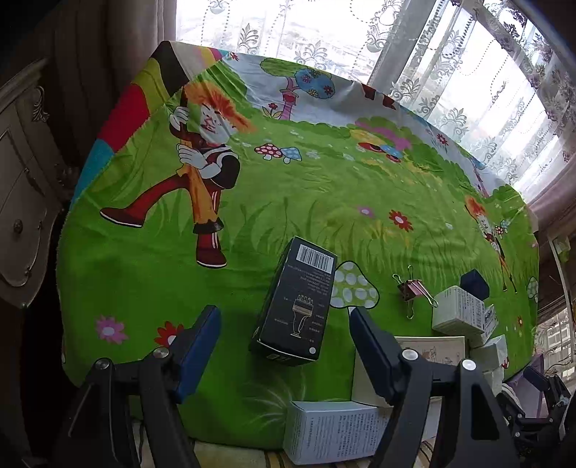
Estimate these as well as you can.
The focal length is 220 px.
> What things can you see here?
Boxes, a binder clip, a tablecloth, curtains, and a gripper
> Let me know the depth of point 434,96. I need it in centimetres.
Looks like 44.2 cm.
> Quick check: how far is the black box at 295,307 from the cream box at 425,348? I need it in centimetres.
Looks like 10.7 cm.
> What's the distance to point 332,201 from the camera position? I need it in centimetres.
Estimated at 26.1 cm.
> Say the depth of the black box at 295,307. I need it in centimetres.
It's 13.3 cm away.
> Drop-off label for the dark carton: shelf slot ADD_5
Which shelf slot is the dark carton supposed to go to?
Shelf slot ADD_5
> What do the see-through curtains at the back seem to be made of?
They seem to be made of a thin, sheer fabric with an embroidered pattern.
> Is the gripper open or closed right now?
It is open
